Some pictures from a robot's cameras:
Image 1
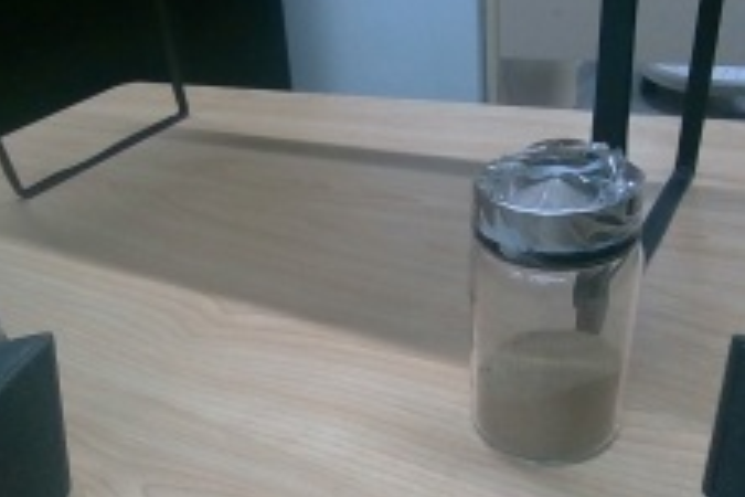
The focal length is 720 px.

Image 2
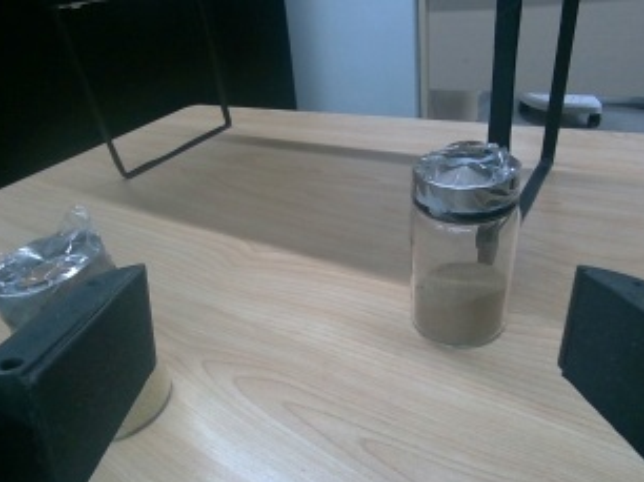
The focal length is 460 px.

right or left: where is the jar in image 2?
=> right
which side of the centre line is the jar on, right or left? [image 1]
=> right
